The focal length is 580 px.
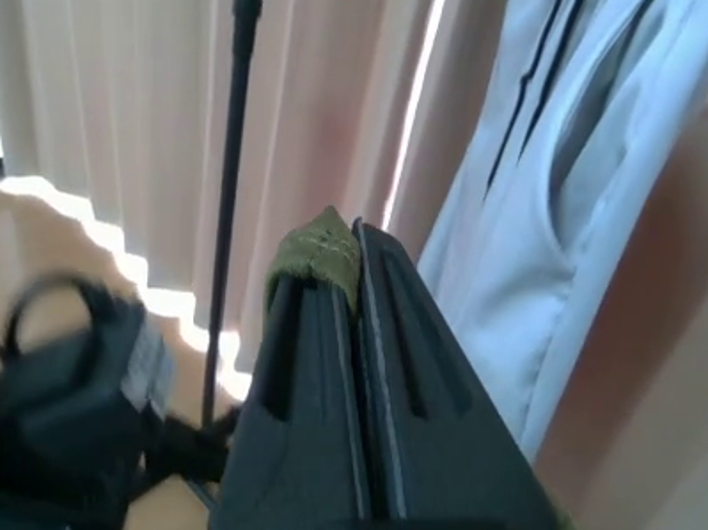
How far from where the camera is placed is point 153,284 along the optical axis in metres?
1.257

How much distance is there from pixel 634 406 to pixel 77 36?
1.070 meters

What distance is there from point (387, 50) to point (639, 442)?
57.7 cm

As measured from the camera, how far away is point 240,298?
113.0 cm

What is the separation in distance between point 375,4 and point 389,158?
18.2 cm

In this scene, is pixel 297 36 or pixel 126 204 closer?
pixel 297 36

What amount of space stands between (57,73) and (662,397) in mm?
1160

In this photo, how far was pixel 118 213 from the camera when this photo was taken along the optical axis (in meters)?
1.220

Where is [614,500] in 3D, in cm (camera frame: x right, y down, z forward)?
(35.5, 32.3, 81.7)

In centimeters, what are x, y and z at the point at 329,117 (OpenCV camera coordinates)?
(-3.3, -19.1, 74.6)

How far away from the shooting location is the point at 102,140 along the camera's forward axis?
1.120 meters

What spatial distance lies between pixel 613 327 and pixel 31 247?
1.290 metres

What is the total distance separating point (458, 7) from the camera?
618mm

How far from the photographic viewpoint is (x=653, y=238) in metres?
0.641

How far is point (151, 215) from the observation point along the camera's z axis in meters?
1.138

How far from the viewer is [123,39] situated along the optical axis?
3.075ft

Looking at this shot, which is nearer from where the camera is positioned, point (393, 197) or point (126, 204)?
point (393, 197)

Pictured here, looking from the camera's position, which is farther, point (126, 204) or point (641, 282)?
point (126, 204)

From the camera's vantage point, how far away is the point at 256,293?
1097 mm

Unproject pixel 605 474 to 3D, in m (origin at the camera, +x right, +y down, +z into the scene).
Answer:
(0.336, 0.281, 0.801)

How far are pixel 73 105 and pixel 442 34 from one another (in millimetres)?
817
